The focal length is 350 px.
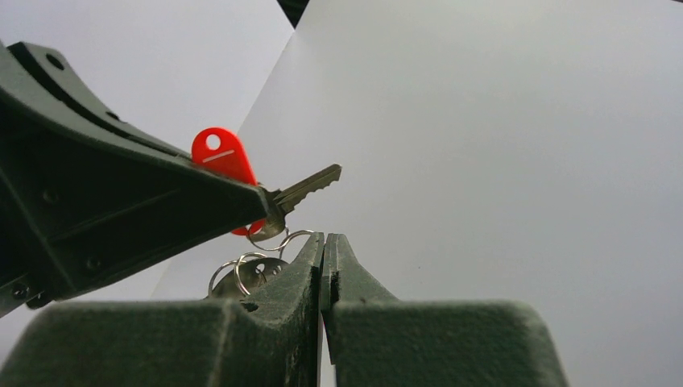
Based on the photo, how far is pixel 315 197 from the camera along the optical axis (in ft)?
2.660

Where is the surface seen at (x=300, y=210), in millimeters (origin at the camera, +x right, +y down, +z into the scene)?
(-103, 33, 814)

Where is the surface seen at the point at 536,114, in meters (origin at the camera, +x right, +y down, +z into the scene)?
(0.400, -0.168, 0.719)

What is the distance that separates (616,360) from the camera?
2.034 ft

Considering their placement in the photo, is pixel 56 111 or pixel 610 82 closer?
pixel 56 111

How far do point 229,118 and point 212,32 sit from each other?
0.209 m

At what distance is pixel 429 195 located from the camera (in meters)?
0.744

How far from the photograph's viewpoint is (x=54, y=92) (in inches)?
5.48

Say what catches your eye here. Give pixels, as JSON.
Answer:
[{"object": "keyring", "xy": [250, 269]}]

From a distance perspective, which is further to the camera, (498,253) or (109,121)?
(498,253)

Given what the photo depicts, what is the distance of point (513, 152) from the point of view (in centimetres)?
71.6

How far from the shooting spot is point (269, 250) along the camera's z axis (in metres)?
0.806

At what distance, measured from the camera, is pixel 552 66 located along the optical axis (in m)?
0.730

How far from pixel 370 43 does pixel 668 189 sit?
69.0 centimetres

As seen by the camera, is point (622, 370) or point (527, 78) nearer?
point (622, 370)

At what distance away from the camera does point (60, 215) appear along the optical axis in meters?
0.132

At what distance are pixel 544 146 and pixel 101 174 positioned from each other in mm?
766

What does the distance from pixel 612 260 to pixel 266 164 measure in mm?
755
